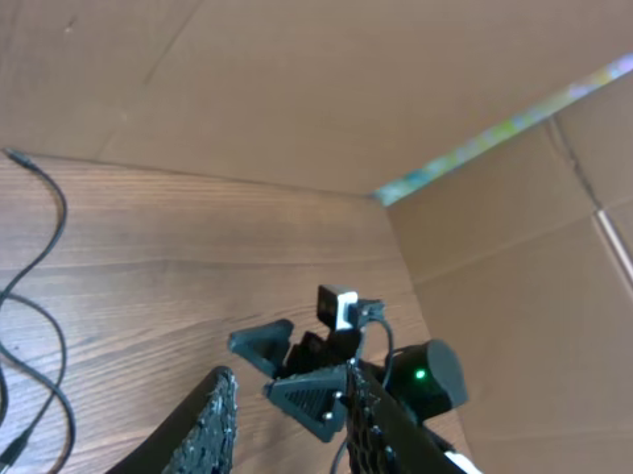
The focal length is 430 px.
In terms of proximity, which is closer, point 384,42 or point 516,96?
point 384,42

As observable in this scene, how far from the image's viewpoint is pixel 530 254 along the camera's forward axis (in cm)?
91.3

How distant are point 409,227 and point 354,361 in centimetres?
71.5

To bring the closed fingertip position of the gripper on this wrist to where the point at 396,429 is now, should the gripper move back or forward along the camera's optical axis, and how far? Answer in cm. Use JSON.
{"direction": "back", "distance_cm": 2.9}

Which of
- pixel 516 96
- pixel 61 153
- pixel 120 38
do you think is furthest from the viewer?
pixel 516 96

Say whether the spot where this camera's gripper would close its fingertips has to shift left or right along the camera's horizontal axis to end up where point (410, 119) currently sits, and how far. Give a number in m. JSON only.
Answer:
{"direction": "right", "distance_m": 0.175}

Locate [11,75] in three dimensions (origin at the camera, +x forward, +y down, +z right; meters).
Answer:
(0.434, -0.171, -0.322)

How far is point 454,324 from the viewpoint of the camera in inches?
40.06

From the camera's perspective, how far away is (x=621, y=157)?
2.672ft

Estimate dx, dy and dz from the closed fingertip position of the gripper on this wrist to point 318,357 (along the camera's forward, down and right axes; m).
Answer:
(0.352, 0.092, 0.007)

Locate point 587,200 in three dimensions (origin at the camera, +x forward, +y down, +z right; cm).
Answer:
(84.8, -7.0, 52.4)

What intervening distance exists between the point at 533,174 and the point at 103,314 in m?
0.851

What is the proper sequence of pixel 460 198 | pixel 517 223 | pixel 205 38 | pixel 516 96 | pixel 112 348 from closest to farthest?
1. pixel 205 38
2. pixel 112 348
3. pixel 516 96
4. pixel 517 223
5. pixel 460 198

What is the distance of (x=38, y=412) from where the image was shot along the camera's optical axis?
45.3cm

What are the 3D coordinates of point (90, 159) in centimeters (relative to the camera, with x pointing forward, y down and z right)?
(60.6, -11.2, -32.9)

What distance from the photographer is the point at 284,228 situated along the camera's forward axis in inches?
33.27

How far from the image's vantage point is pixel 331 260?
35.88 inches

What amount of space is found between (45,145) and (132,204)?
0.138 meters

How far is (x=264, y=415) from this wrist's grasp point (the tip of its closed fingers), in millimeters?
610

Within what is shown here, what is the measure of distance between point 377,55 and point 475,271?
1.926 feet

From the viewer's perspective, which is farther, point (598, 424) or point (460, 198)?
point (460, 198)

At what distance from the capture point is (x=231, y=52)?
50.4 centimetres

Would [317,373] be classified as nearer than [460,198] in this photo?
Yes

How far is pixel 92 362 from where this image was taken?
1.675 ft

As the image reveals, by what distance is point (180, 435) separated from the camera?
0.061 meters

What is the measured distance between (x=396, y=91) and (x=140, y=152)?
1.337 feet

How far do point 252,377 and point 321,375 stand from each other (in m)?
0.316
